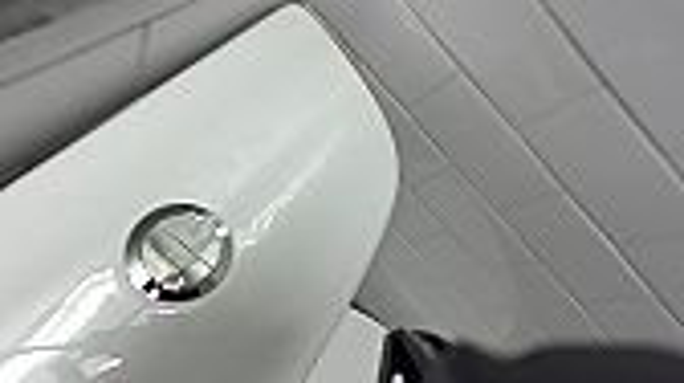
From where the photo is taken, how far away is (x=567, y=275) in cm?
41.9

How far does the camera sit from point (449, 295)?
0.566 m

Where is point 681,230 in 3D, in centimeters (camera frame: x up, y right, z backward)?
(-2.5, 30.7, -32.3)

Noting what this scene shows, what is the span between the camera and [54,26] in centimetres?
17.1

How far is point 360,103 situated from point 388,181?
8.0 cm

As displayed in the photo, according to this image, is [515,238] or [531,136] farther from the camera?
[515,238]

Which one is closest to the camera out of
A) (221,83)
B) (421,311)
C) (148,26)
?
(148,26)

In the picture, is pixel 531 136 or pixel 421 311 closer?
pixel 531 136

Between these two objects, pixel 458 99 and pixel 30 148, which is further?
pixel 458 99

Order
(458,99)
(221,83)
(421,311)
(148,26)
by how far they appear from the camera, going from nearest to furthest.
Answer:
(148,26), (221,83), (458,99), (421,311)

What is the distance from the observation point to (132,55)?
235mm

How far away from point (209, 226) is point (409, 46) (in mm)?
257

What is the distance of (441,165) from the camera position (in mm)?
420

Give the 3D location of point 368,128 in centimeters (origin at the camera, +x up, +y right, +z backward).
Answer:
(6.9, 2.9, -34.2)

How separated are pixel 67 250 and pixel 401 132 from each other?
0.332 meters

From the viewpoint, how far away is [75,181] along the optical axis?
22.0 cm

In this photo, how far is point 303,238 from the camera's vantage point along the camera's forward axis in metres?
0.272

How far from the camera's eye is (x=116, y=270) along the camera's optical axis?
0.214m

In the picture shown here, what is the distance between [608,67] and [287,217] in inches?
10.84

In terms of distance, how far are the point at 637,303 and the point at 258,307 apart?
410 millimetres

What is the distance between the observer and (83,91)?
22.5 cm

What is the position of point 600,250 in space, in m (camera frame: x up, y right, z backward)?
(-0.051, 0.274, -0.378)

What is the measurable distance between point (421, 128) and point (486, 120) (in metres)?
0.071
